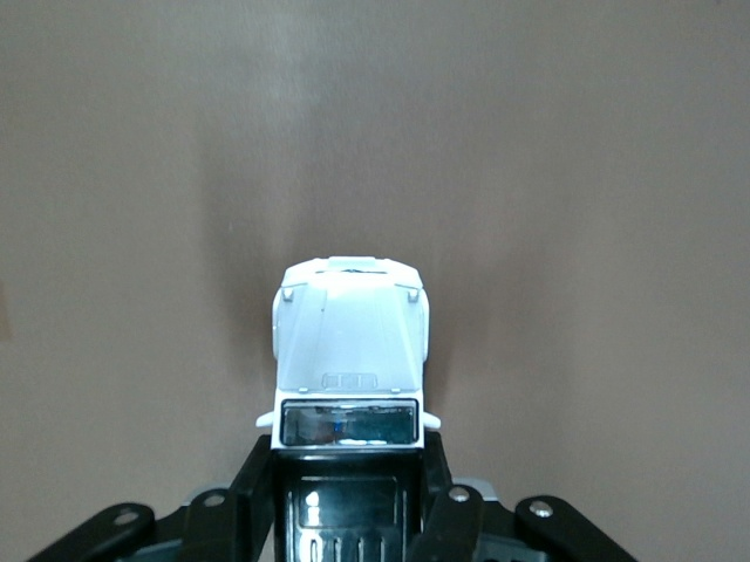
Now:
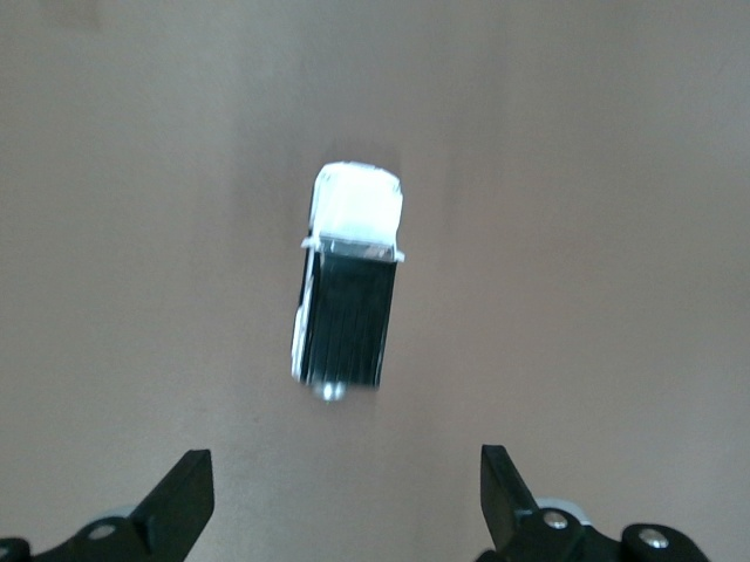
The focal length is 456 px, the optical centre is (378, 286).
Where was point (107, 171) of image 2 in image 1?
[37, 529]
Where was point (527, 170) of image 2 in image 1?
[669, 471]
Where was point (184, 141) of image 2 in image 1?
[141, 479]
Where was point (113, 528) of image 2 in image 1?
on the gripper
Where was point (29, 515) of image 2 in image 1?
out of view
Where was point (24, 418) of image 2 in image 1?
out of view
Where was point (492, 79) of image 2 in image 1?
[613, 341]
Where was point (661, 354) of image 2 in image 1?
out of view
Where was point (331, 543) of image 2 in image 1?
out of view
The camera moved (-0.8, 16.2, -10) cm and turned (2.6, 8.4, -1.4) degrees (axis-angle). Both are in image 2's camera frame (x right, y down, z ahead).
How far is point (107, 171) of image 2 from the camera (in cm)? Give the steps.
Same point in image 1: (37, 529)
Lens distortion: small
Without the rotation = (37, 529) rotated by (-2.6, -8.4, 1.4) degrees = (-101, 582)
Shift in y = 582 - 171 = 411 px
Pixels from centre = 582 - 286 = 296 px
Depth = (focal length * move down - pixels from centre * move ahead) / shift = (456 * 16.2 - 296 * (-10)) / 411 = (7387.2 - (-2960)) / 411 = 10347.2 / 411 = 25.2 cm
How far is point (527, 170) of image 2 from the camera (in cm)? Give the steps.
Same point in image 1: (669, 471)
Lens distortion: small
Without the rotation = (669, 471) rotated by (-2.6, -8.4, 1.4) degrees = (582, 486)
Shift in y = 486 - 170 = 316 px
Pixels from centre = 486 - 286 = 200 px
Depth = (focal length * move down - pixels from centre * move ahead) / shift = (456 * 16.2 - 200 * (-10)) / 316 = (7387.2 - (-2000)) / 316 = 9387.2 / 316 = 29.7 cm
